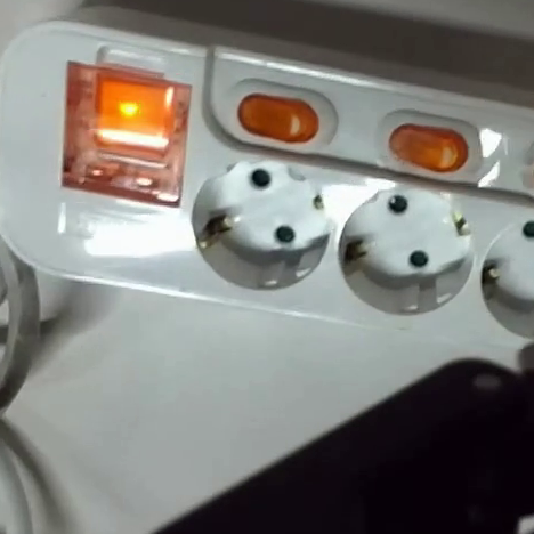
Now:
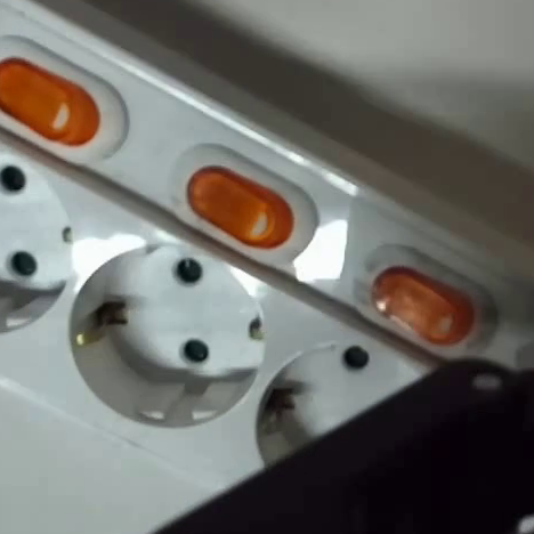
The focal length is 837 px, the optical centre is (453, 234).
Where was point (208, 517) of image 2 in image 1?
on the gripper
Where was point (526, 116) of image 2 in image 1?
out of view
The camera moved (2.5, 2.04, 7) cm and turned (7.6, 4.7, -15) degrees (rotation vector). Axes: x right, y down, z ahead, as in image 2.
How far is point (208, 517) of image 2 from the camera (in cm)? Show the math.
Same point in image 1: it moves with the camera, so can't triangulate
Estimated depth ≈ 9.2 cm
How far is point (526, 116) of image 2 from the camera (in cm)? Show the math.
Same point in image 1: out of view, so can't triangulate
Estimated depth ≈ 19.9 cm
